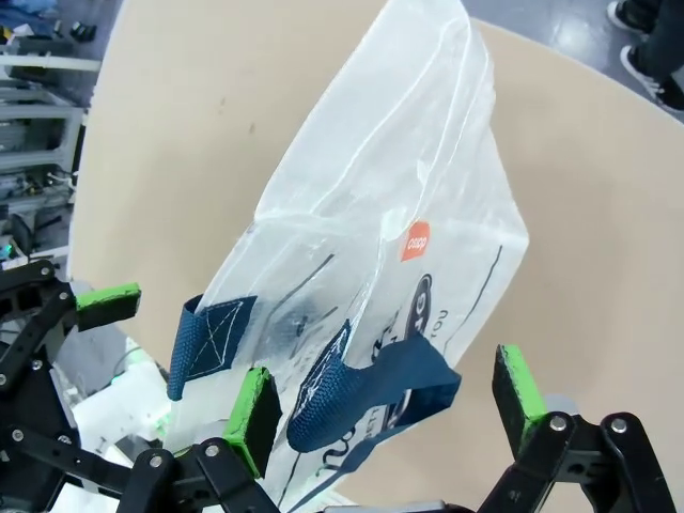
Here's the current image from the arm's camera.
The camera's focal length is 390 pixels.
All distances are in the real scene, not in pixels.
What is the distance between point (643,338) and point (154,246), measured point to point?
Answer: 26.1 inches
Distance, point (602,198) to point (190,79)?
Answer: 21.4 inches
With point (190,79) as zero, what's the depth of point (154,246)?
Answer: 3.2 inches
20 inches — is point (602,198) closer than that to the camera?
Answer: yes
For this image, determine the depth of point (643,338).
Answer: 11.1 inches
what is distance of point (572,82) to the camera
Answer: 11.2 inches
